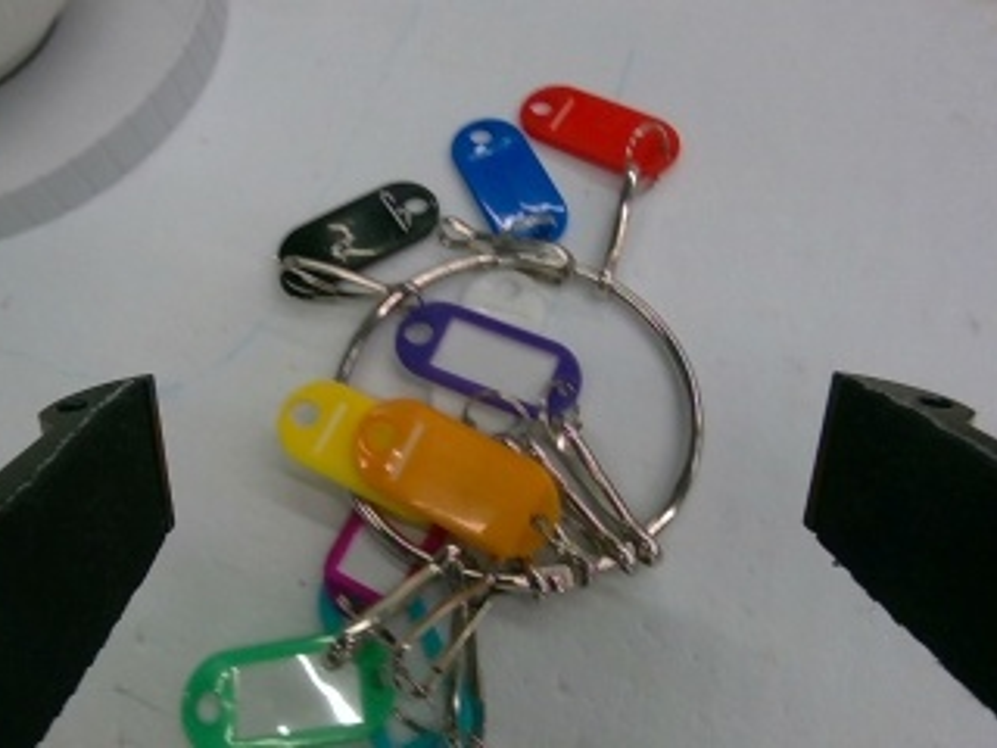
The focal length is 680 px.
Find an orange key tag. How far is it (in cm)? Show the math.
Position in the image: (434, 465)
Endpoints: (360, 427), (544, 526)
Apparent span = √((544 − 360)² + (526 − 427)²) = 209 px
Actual span ≈ 4.6 cm
Depth = focal length × actual span ÷ apparent span = 680 × 4.6 ÷ 209 = 15.0 cm
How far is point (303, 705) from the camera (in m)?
0.145
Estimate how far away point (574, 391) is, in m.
0.164
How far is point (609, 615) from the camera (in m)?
0.148
